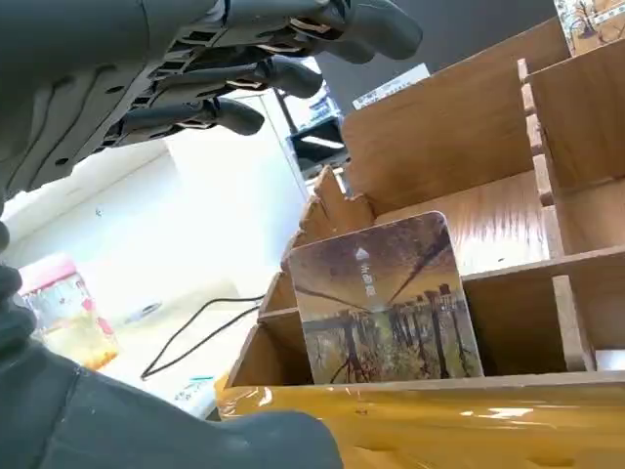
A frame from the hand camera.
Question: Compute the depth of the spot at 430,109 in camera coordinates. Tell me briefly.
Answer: 0.200 m, roughly.

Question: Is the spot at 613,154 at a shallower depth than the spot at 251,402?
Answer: No.

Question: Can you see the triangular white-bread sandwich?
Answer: No.

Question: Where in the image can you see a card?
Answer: 386,304

